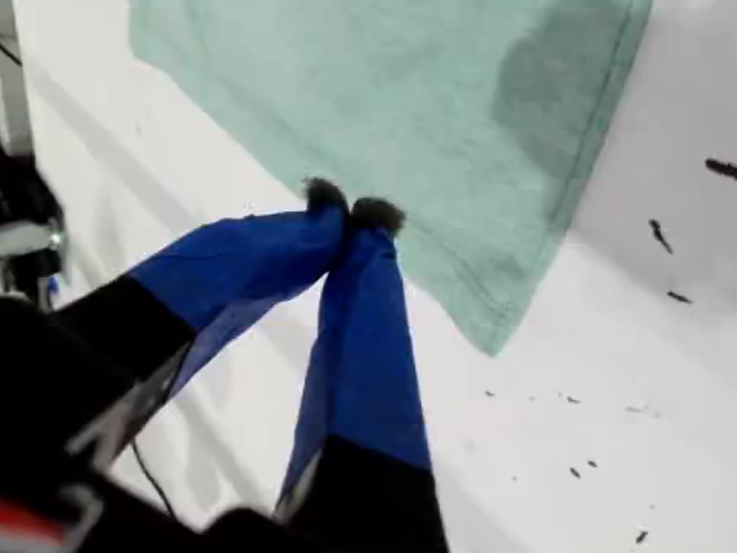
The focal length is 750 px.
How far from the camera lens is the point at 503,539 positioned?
0.921 ft

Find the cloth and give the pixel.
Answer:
(388,48)

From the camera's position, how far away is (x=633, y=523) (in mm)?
233

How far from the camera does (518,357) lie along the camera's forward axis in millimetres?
249

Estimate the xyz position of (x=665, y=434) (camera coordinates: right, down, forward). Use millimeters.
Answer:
(83, 44, 216)

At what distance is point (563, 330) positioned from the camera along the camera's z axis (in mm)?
232

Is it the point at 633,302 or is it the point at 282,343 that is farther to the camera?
the point at 282,343

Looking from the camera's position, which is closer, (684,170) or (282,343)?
(684,170)

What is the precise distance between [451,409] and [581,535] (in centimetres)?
6.1

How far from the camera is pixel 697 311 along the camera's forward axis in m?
0.198

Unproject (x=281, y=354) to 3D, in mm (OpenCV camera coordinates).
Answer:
(-43, 38, 367)

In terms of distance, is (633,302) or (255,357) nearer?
(633,302)

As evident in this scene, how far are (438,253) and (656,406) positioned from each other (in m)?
0.086

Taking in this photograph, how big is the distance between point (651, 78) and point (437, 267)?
3.95 inches

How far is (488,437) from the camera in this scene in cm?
27.1

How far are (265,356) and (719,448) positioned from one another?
226 mm

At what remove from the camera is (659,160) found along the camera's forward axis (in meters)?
0.193

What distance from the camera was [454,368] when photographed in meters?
0.274
